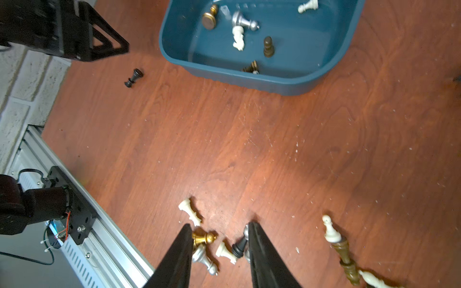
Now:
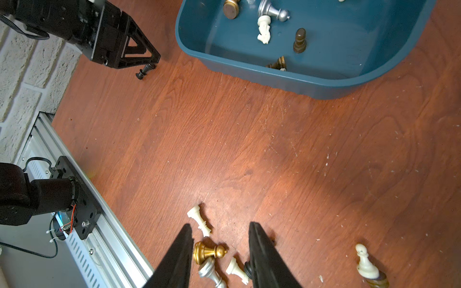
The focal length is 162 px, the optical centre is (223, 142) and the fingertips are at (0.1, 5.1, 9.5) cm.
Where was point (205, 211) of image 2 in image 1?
[195, 204]
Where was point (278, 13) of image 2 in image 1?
[249, 24]
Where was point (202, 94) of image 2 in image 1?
[187, 98]
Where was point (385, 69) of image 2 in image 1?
[331, 65]
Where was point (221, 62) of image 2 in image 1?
[202, 68]
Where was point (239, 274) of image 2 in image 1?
[228, 256]
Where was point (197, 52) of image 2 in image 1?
[180, 60]
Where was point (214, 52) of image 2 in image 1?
[196, 60]
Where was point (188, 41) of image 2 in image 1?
[172, 50]
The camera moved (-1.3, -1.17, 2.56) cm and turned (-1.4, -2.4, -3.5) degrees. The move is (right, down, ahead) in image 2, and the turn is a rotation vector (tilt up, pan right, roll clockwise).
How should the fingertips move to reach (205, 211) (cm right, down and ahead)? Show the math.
Match in image 1: (195, 204)
Lens distortion: small, but non-square pixels can throw off triangulation
Depth ≈ 23.5 cm
Right of the camera ≈ -2.6 cm
Down from the camera ≈ 9.5 cm
Offset = (right, down, depth) − fingertips = (-2.6, 9.5, 23.5) − (0.1, 5.1, 9.5) = (-2.7, 4.4, 14.0) cm
Between the fingers? no
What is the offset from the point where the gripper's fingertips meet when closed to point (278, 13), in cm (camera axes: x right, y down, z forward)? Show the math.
Match in image 1: (249, 24)
Lens distortion: small
Corrected for the turn = (249, 24) rotated by (1.4, 2.4, 3.5) degrees = (264, 19)
Parallax in x = 264 − 278 = -14 px
Pixels from centre = 264 − 223 = 41 px
Depth = (focal length × move right − pixels from centre × move ahead) ÷ parallax = (162 × (-1.3) − 41 × 2.56) ÷ (-14) = (-210.6 − 104.96) ÷ (-14) = -315.56 ÷ (-14) = 22.5 cm
Right of the camera ≈ 7.7 cm
Down from the camera ≈ -16.7 cm
Offset = (right, down, depth) − fingertips = (7.7, -16.7, 22.5) − (0.1, 5.1, 9.5) = (7.6, -21.8, 13.0) cm
Between the fingers? no
